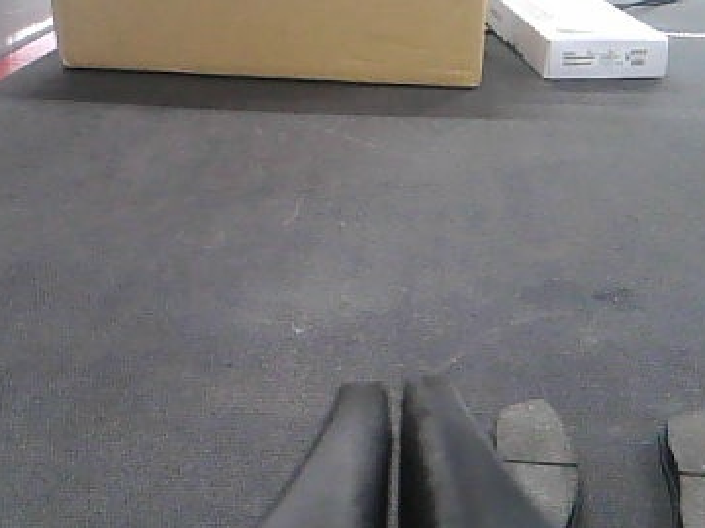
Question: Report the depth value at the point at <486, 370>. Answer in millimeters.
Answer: 490 mm

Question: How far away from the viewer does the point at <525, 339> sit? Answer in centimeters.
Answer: 51.8 cm

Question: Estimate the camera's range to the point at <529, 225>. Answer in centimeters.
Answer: 66.5 cm

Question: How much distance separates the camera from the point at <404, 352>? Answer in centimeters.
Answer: 50.3 cm

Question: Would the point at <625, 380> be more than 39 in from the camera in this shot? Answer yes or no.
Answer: no

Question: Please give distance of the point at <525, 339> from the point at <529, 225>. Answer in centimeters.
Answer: 16.5 cm

